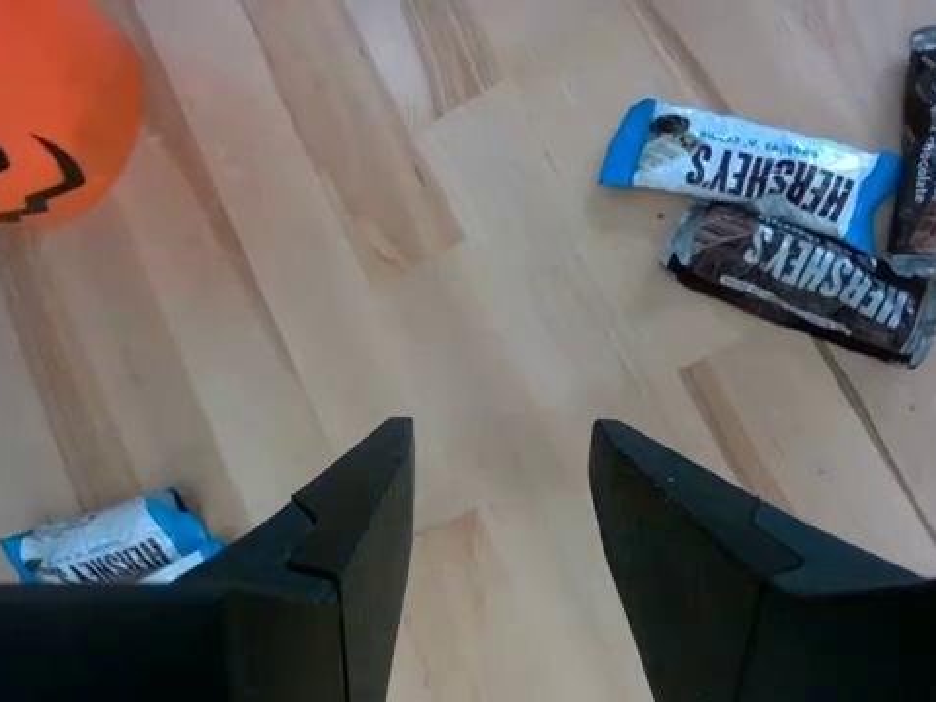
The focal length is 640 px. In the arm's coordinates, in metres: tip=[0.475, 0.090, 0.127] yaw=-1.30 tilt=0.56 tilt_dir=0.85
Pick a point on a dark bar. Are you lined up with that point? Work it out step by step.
Dark bar: at (808, 283)
Going straight down, the gripper lands at: (602, 433)
Gap right in the image ≈ 0.067 m
Gap up in the image ≈ 0.049 m
Image right, in the arm's axes = (cos(yaw), sin(yaw)) = (cos(-1.30), sin(-1.30)) = (0.267, -0.964)
Image up, in the arm's axes = (-sin(yaw), cos(yaw)) = (0.964, 0.267)
Move = gap right × image right + gap up × image up = 0.067 × (0.267, -0.964) + 0.049 × (0.964, 0.267) = (0.065, -0.052) m
New position = tip + move = (0.475, 0.090) + (0.065, -0.052) = (0.540, 0.038) m
Distance to move = √(0.065² + (-0.052)²) = 0.083 m
Lined up (within 0.02 m)? 0.083 ≥ 0.02, so no
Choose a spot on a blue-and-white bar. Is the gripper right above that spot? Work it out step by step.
Blue-and-white bar: at (753, 164)
Going straight down, the gripper lands at: (602, 433)
Gap right in the image ≈ 0.052 m
Gap up in the image ≈ 0.088 m
Image right, in the arm's axes = (cos(yaw), sin(yaw)) = (cos(-1.30), sin(-1.30)) = (0.267, -0.964)
Image up, in the arm's axes = (-sin(yaw), cos(yaw)) = (0.964, 0.267)
Move = gap right × image right + gap up × image up = 0.052 × (0.267, -0.964) + 0.088 × (0.964, 0.267) = (0.099, -0.027) m
New position = tip + move = (0.475, 0.090) + (0.099, -0.027) = (0.574, 0.063) m
Distance to move = √(0.099² + (-0.027)²) = 0.103 m
Lined up (within 0.02 m)? 0.103 ≥ 0.02, so no
